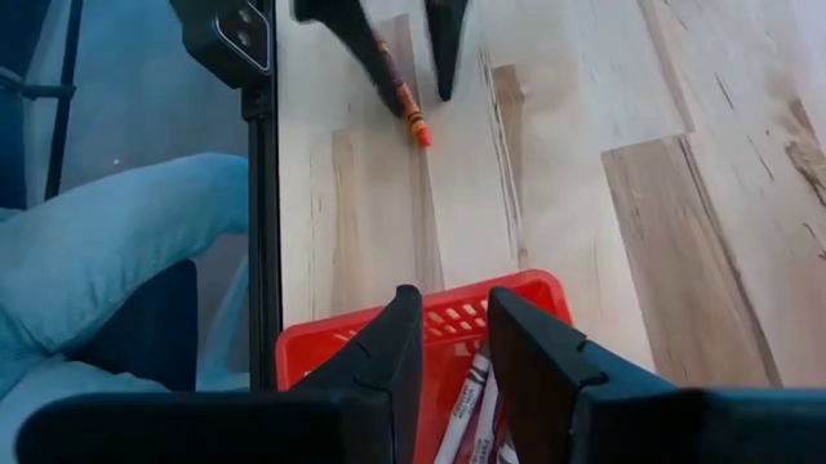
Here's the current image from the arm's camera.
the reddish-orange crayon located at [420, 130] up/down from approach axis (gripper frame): 2.7 cm up.
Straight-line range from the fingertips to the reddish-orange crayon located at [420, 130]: 14.5 cm.
